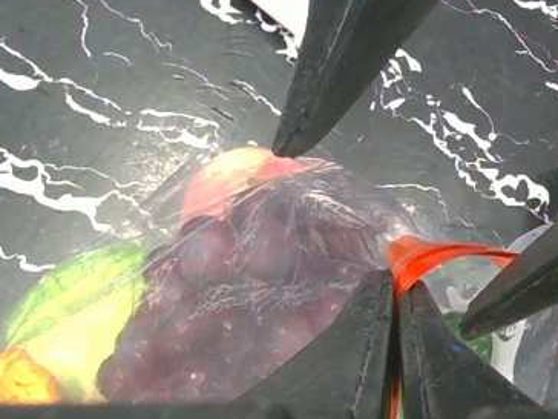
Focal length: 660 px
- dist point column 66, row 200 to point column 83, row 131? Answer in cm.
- Around 4.1 centimeters
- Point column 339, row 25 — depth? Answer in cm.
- Around 12.0 centimeters
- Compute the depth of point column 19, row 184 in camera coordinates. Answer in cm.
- Around 38.5 centimeters
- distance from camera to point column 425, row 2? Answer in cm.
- Around 14.0 centimeters
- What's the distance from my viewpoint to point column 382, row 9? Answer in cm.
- Around 12.3 centimeters
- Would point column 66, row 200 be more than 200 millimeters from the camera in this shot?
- Yes
